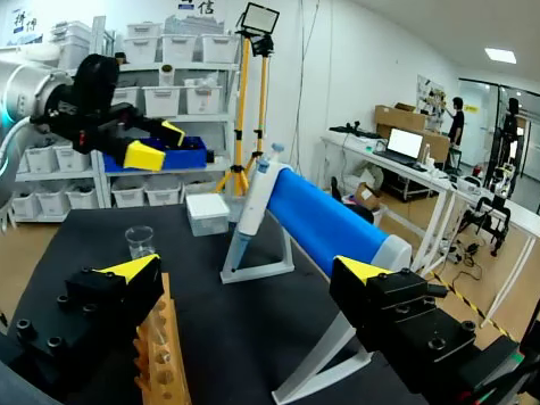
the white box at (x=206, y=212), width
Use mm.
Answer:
113 mm
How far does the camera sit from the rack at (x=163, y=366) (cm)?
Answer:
20.1 cm
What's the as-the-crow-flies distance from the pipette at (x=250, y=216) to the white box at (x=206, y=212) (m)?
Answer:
0.298 m
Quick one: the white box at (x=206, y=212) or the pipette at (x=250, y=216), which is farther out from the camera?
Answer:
The white box
